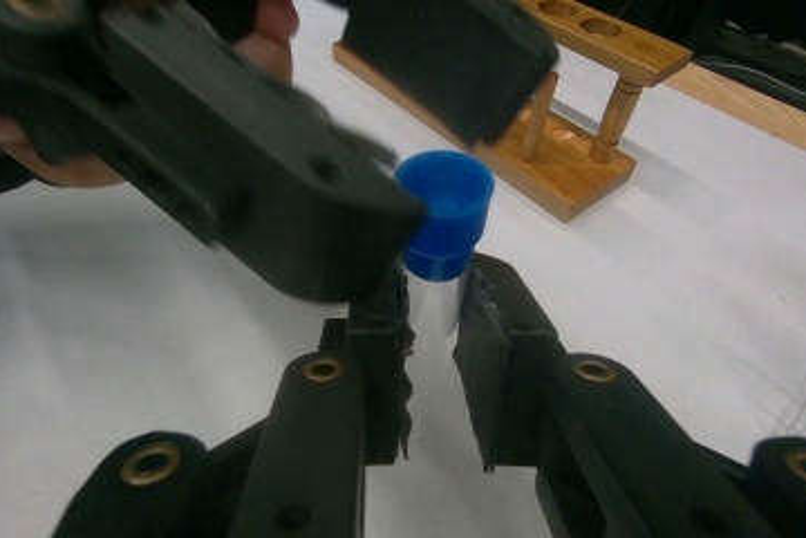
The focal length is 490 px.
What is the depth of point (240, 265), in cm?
26.4
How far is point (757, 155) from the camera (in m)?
0.34
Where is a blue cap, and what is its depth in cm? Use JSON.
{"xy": [446, 178], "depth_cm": 7.1}
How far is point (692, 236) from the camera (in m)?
0.28
